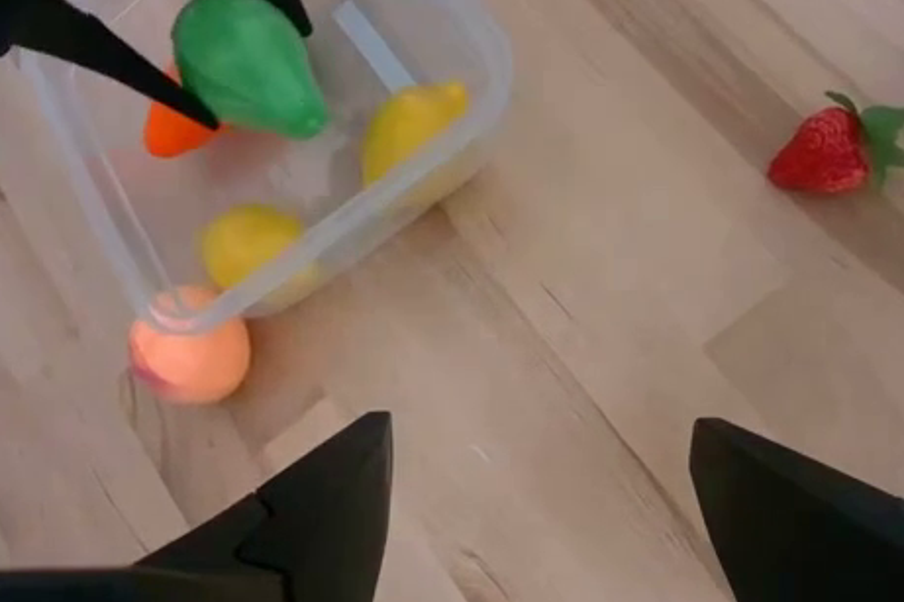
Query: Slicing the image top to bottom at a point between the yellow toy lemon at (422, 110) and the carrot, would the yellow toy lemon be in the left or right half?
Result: right
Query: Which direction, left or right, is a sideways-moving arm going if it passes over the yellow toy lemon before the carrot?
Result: left
